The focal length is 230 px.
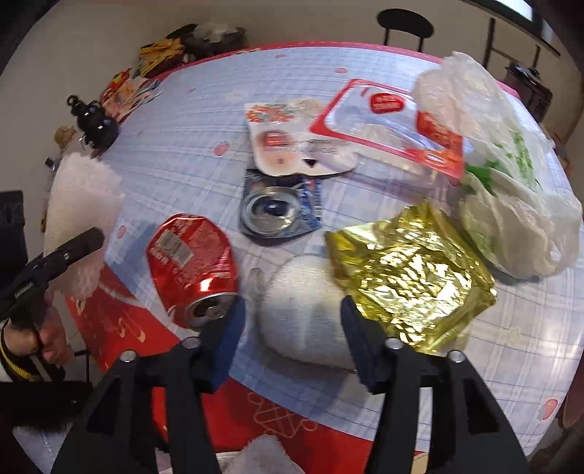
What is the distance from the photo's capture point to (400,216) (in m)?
0.16

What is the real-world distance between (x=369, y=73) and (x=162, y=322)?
18.38 inches

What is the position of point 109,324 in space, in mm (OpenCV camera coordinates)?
(-262, 119, 228)

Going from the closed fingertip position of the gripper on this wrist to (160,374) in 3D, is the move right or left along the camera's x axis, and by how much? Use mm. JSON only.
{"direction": "left", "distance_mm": 49}

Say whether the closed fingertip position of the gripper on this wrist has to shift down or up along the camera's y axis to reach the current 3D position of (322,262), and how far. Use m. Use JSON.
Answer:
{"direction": "up", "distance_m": 0.021}

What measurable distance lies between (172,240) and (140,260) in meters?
0.12

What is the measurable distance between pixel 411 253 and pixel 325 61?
1.324 ft

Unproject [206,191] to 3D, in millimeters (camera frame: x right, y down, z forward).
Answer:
(-103, -62, 256)

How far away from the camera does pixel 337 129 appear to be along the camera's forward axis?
17.8 cm

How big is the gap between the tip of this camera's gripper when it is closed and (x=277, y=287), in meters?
0.04

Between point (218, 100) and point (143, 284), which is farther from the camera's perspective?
point (218, 100)

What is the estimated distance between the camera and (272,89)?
1.028ft

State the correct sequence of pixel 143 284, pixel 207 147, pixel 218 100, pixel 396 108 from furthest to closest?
1. pixel 218 100
2. pixel 207 147
3. pixel 143 284
4. pixel 396 108

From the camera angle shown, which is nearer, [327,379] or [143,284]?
[327,379]

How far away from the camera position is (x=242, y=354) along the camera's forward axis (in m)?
0.18

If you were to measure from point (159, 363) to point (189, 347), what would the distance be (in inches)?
0.62

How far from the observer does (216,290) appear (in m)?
0.16

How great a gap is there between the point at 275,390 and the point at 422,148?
0.24 meters

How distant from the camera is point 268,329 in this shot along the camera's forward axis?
16.4cm

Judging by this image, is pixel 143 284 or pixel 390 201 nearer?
pixel 390 201

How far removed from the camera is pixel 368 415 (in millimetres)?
132

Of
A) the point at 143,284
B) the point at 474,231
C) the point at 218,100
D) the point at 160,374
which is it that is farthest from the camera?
the point at 218,100

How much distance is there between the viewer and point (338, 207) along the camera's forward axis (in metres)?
0.20

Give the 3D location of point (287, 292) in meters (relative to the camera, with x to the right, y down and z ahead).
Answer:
(-0.003, 0.038, 0.168)

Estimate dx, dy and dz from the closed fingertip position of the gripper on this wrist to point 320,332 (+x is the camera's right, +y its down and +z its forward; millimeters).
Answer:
(20, 27, 20)

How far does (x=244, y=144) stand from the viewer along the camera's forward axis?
0.27 meters

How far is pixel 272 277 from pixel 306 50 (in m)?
0.49
